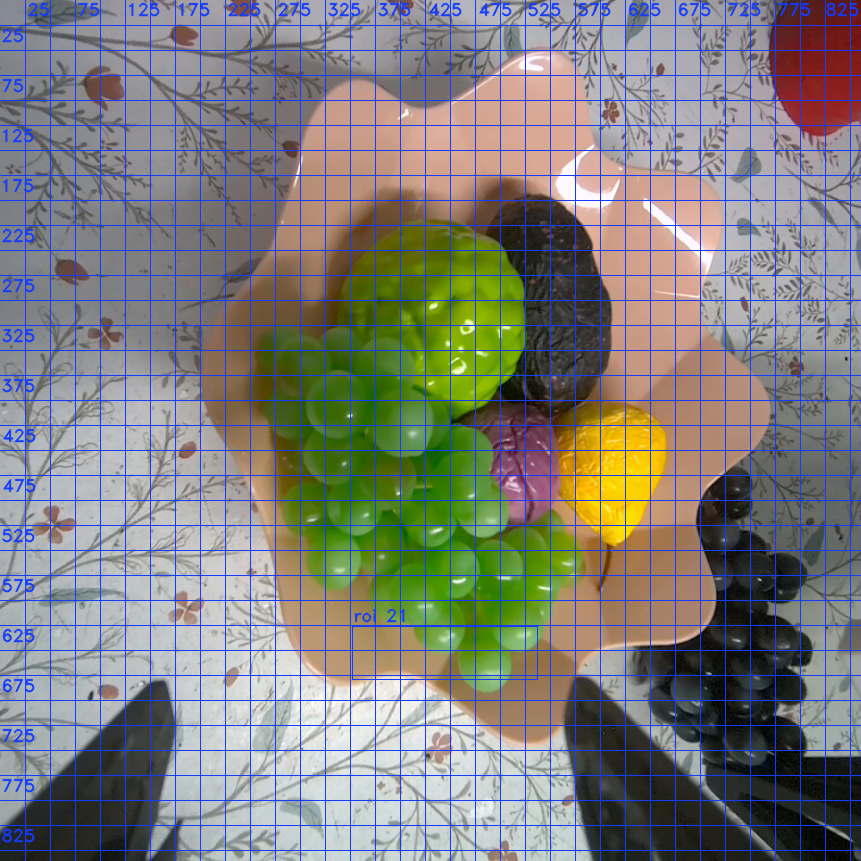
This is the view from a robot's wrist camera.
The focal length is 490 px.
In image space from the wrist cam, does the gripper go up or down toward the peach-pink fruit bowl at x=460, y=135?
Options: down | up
up
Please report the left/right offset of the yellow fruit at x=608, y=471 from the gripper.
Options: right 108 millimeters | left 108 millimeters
right 108 millimeters
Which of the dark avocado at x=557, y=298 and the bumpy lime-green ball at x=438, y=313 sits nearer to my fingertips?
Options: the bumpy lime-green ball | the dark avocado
the bumpy lime-green ball
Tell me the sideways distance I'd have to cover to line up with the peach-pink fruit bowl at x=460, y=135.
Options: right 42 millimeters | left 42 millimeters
right 42 millimeters
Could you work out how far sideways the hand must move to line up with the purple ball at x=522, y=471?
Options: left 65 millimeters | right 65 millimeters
right 65 millimeters
